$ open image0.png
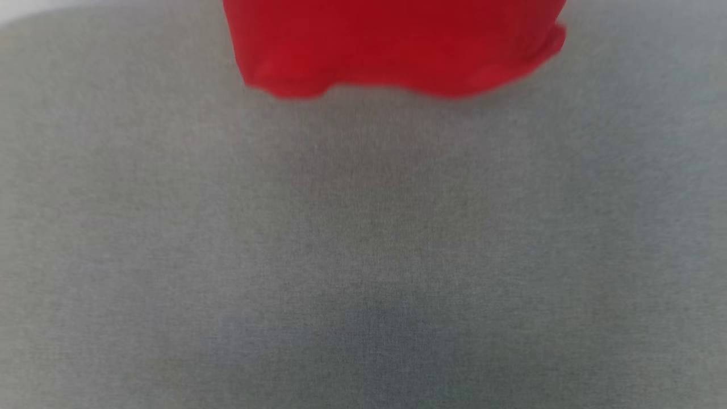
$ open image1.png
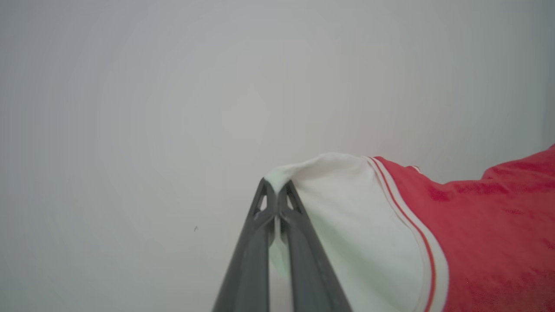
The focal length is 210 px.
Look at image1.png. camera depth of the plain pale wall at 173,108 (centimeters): 31.4
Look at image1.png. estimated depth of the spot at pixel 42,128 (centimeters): 28.1
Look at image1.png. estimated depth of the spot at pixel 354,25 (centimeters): 33.7
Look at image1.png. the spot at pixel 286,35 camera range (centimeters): 33.1
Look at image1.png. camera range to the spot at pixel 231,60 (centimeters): 32.4
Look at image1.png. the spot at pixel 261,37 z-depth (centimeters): 32.8
